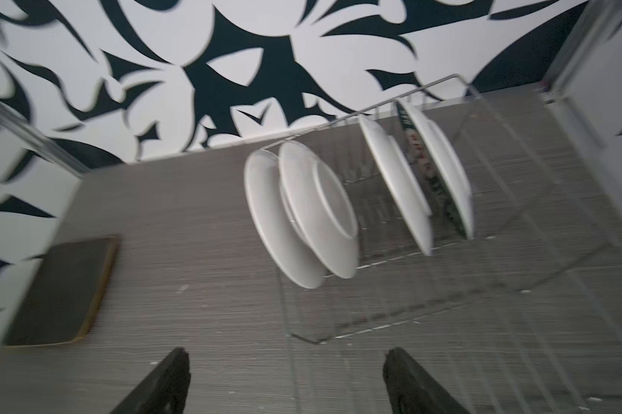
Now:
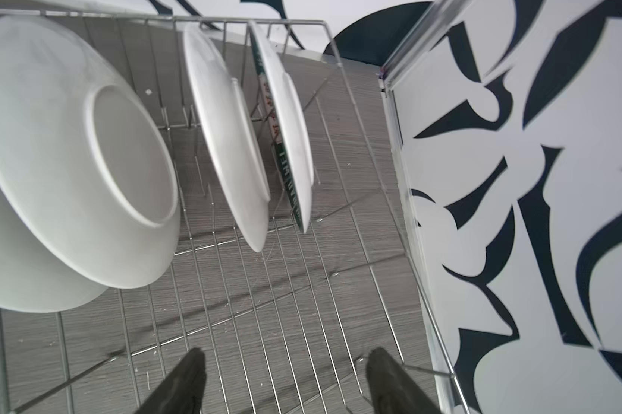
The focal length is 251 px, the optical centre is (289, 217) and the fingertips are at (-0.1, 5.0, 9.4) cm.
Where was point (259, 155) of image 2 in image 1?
[417, 182]
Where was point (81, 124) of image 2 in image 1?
[313, 183]
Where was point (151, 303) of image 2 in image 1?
[344, 307]
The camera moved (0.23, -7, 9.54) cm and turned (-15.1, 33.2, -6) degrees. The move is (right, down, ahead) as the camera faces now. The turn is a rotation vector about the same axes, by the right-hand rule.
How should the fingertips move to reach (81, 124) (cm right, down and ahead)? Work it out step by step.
Match in image 1: (313, 183)
Lens distortion: small
With the camera's turn undone = (313, 183) rotated by (15.1, -33.2, 6) degrees = (160, 95)
Parallax in x = 160 - 81 = 79 px
Pixels from centre = 160 - 289 = -129 px
Depth = (focal length × move right - pixels from centre × move ahead) / parallax = (251 × 0.23 - (-129) × 9.54) / 79 = (57.73 - (-1230.66)) / 79 = 1288.39 / 79 = 16.3 cm
Right of the camera ≈ -13.5 cm
Down from the camera ≈ -5.7 cm
Offset = (right, down, depth) - fingertips = (-13.5, -5.7, 16.3) - (-0.1, 5.0, 9.4) = (-13.4, -10.7, 6.9) cm
Between the fingers? no
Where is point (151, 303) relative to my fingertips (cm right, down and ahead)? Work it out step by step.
Match in image 1: (344, 307)
Lens distortion: small
With the camera's turn undone = (344, 307) rotated by (15.1, -33.2, 6) degrees = (187, 236)
Parallax in y = 236 - 303 = -67 px
Pixels from centre = 236 - 217 = 19 px
Depth = (focal length × move down - pixels from centre × move ahead) / parallax = (251 × (-7) - 19 × 9.54) / (-67) = (-1757 - 181.26) / (-67) = -1938.26 / (-67) = 28.9 cm
Right of the camera ≈ -15.7 cm
Down from the camera ≈ 9.3 cm
Offset = (right, down, depth) - fingertips = (-15.7, 9.3, 28.9) - (-0.1, 5.0, 9.4) = (-15.6, 4.3, 19.5) cm
Between the fingers? no
